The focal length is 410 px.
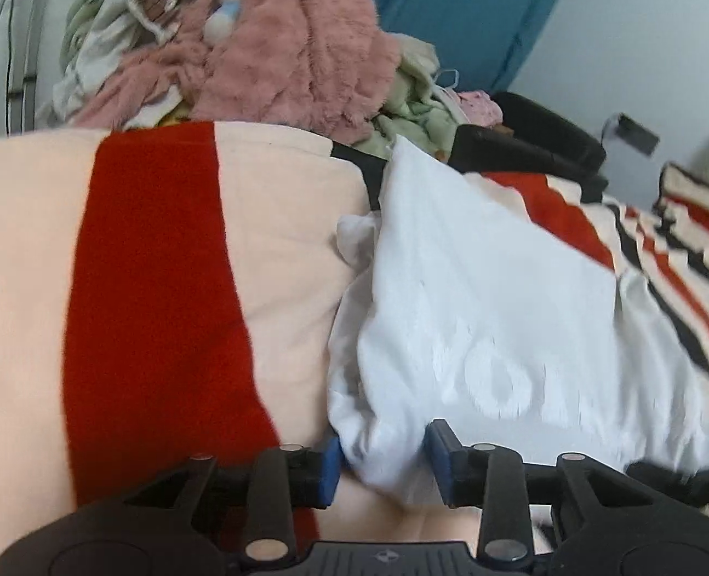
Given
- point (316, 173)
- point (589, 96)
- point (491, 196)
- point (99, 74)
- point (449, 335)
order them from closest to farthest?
point (449, 335) → point (316, 173) → point (491, 196) → point (99, 74) → point (589, 96)

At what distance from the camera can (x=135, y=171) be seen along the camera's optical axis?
233 millimetres

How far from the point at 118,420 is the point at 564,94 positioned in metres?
1.776

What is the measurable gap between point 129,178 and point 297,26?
0.620 m

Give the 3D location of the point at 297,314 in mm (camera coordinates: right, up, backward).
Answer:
(-28, -13, -198)

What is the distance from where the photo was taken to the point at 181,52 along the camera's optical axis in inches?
27.25

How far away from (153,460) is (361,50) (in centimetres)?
88.3

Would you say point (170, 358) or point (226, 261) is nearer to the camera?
point (170, 358)

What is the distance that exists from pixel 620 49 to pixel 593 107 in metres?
0.286

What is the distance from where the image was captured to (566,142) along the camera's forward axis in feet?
4.131

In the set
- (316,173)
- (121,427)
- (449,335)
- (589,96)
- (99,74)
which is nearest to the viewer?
(121,427)

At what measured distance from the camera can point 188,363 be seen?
157 millimetres

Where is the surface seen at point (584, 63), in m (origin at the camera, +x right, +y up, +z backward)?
(0.886, 0.939, -1.266)

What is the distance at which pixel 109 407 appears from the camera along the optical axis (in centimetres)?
13.3

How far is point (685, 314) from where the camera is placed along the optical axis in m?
0.445

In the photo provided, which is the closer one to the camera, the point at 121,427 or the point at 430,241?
the point at 121,427

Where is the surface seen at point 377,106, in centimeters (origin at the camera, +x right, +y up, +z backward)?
(4.7, 42.0, -87.6)

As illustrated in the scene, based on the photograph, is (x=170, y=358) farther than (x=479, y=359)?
No

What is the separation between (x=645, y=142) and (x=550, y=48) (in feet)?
2.061

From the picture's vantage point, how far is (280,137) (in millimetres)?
324

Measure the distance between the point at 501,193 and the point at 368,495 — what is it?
343mm

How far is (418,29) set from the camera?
1306 mm

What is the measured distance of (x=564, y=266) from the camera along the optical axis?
262 mm
